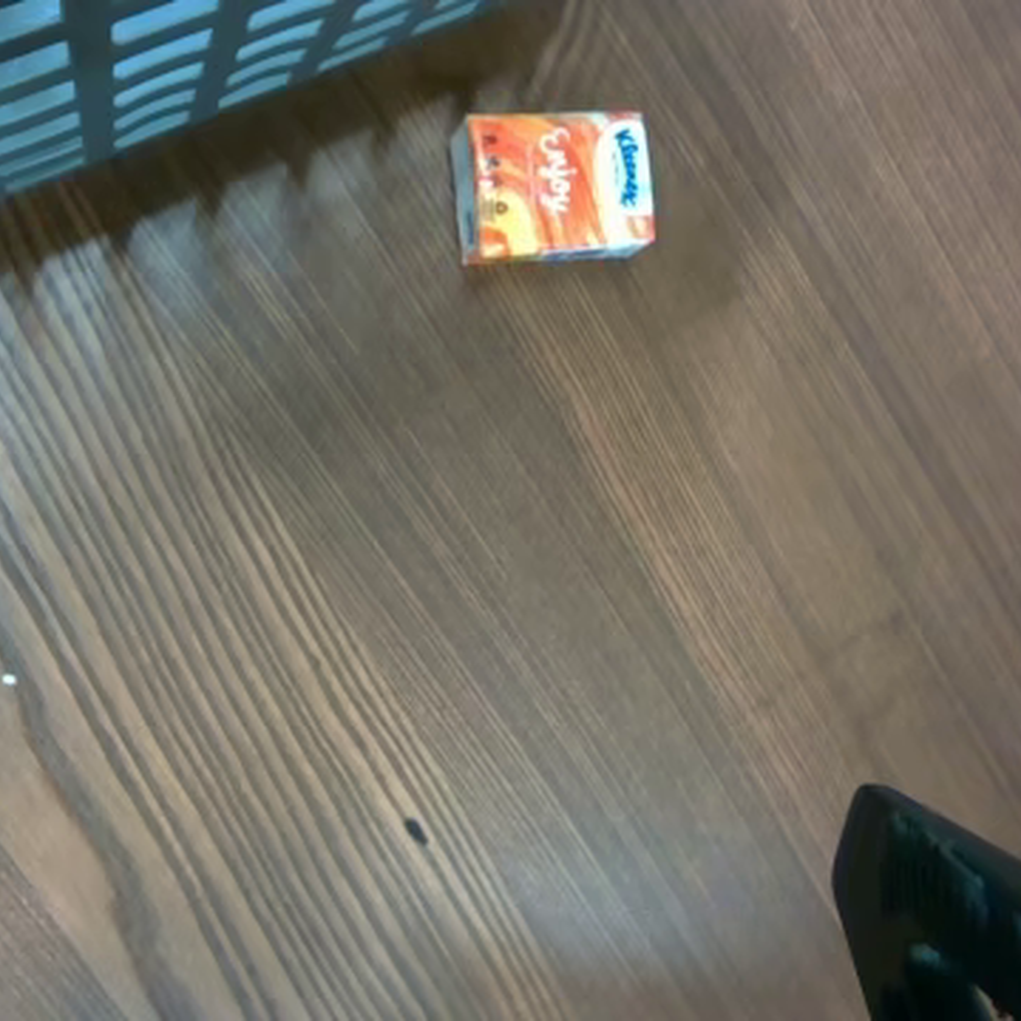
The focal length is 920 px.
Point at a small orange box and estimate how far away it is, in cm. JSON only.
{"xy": [551, 168], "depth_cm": 34.5}
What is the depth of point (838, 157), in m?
0.405
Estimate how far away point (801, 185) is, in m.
0.402
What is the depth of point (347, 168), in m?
0.356
